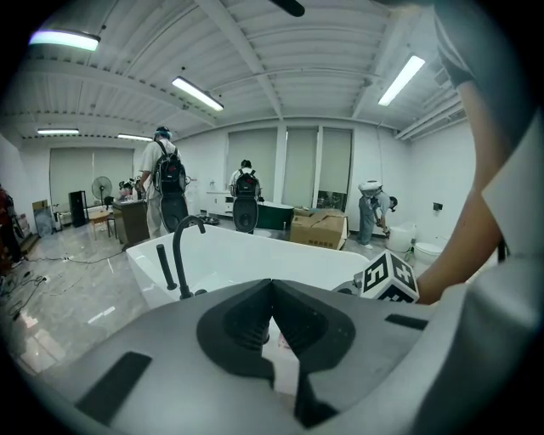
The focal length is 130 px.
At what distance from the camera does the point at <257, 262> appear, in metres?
1.011 metres
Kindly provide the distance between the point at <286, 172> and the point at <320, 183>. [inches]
37.1 inches
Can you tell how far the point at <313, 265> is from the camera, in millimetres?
875 millimetres
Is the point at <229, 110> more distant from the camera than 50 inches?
yes
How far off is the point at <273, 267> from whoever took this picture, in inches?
38.3 inches
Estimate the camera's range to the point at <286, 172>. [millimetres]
3364 millimetres
